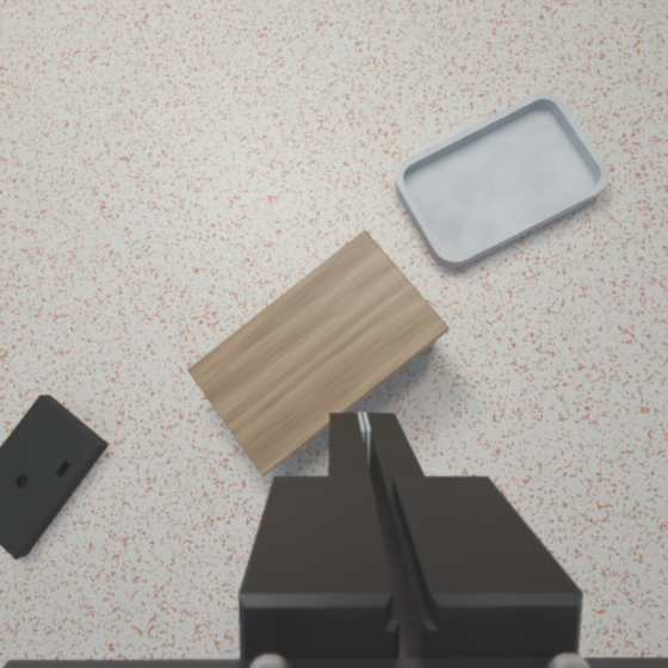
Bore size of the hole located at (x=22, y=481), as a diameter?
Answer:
0.8cm
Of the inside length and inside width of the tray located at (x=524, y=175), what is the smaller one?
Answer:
6.4cm
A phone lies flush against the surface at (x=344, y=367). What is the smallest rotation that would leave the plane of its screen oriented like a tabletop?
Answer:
0°
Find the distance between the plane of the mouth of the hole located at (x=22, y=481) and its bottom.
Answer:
0.4cm
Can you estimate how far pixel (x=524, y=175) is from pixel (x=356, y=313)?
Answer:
14.4cm
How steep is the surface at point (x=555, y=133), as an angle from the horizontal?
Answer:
1°
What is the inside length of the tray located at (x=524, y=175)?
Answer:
10.2cm
